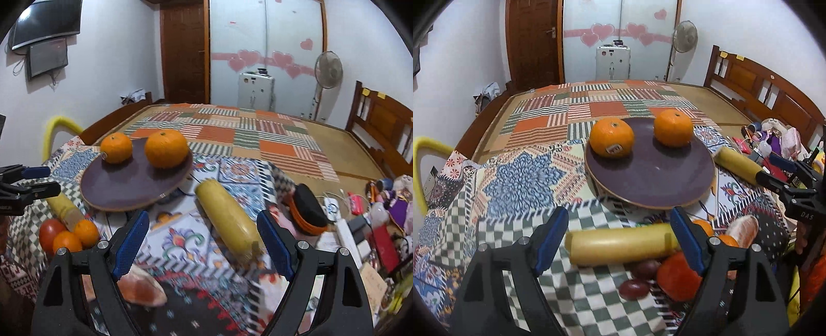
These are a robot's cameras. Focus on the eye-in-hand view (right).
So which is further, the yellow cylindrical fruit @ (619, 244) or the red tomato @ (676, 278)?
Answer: The more distant is the yellow cylindrical fruit.
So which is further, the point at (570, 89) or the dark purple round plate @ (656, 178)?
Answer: The more distant is the point at (570, 89).
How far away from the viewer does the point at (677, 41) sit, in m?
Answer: Somewhere near 1.213 m.
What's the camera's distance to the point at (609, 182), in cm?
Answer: I'd estimate 19.0 cm.
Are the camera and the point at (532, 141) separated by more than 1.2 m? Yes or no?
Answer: No
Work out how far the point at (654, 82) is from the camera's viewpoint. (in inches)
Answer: 47.8 in from the camera.
